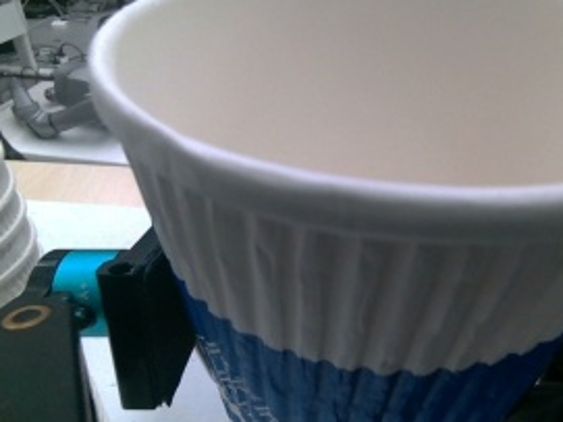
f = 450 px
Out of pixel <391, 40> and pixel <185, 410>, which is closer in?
That would be pixel <391, 40>.
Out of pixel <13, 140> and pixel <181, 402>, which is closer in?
That would be pixel <181, 402>.
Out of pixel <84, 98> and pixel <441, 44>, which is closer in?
That would be pixel <441, 44>.
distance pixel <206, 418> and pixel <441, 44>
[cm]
Approximately 31.1 centimeters.
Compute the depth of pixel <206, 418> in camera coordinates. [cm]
Roughly 33.1 centimeters.
